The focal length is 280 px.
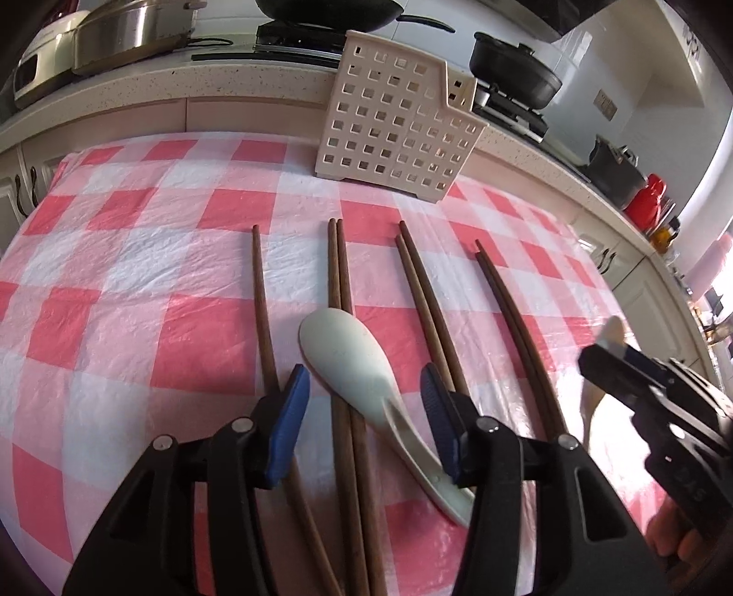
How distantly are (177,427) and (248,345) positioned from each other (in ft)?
0.189

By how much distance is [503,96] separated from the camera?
1.458 feet

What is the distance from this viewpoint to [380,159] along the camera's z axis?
244mm

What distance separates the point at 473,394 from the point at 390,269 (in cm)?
10.4

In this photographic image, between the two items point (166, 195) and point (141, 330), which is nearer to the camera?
point (141, 330)

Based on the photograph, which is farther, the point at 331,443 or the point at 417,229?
the point at 417,229

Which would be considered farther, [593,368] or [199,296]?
[199,296]

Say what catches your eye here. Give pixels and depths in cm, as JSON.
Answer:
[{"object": "red-and-white checked table", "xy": [138, 284], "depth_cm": 13.3}]

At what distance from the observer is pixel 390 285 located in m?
0.192

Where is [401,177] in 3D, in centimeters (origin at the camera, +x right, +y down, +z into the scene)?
(3.6, -12.5, 26.2)

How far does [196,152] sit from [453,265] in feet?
0.948

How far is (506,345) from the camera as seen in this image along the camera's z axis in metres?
0.191

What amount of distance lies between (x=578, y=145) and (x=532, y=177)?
1012mm

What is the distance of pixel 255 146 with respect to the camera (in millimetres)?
268

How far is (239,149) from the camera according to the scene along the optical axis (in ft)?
0.840

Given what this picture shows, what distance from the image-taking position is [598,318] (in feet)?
0.900

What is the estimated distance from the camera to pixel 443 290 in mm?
206

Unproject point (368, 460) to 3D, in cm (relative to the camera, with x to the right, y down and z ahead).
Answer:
(0.1, 7.3, 11.6)
